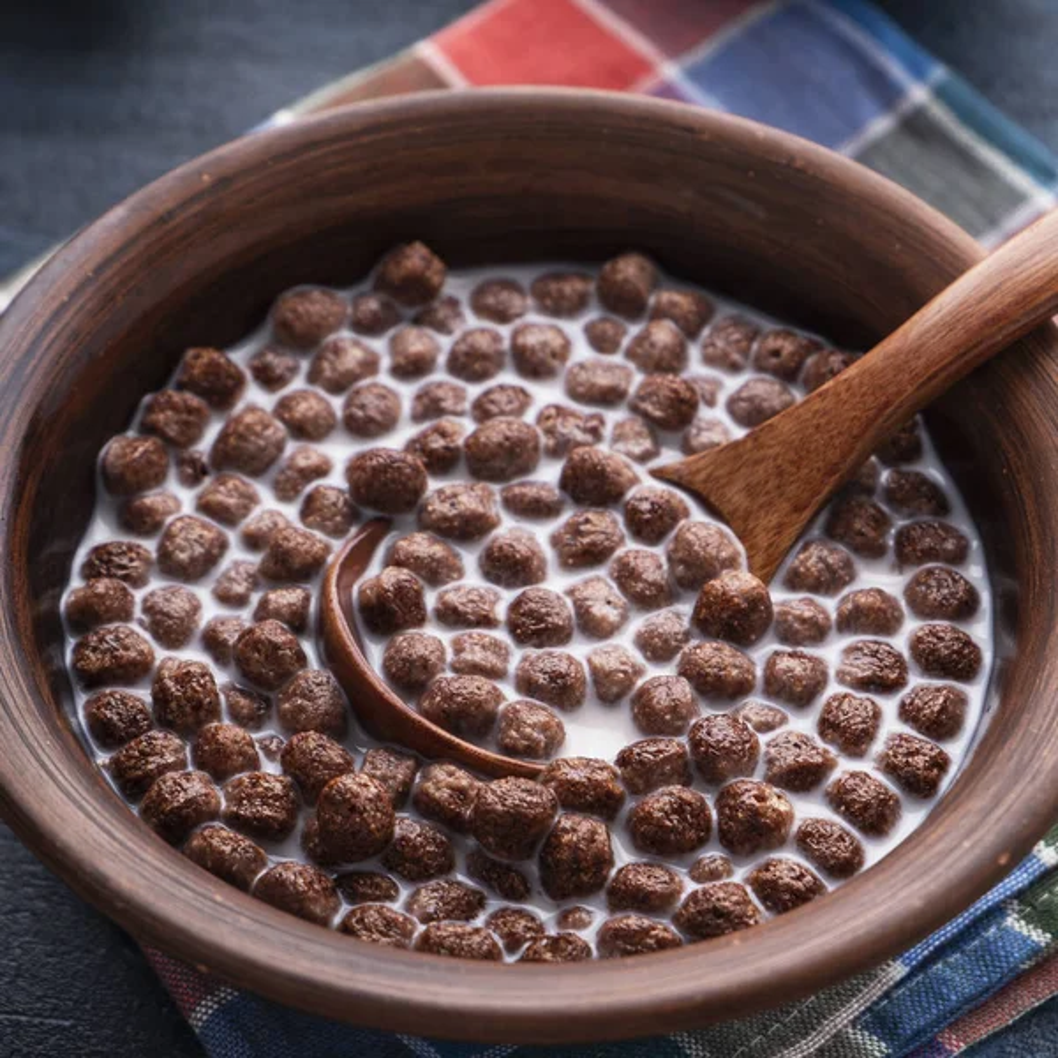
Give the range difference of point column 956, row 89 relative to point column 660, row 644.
roughly 4.3 inches

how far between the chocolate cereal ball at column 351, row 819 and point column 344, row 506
roughly 2.4 inches

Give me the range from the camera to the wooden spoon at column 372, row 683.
roughly 14.6 inches

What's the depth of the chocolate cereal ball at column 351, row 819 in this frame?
roughly 14.0 inches

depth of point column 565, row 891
roughly 14.1 inches

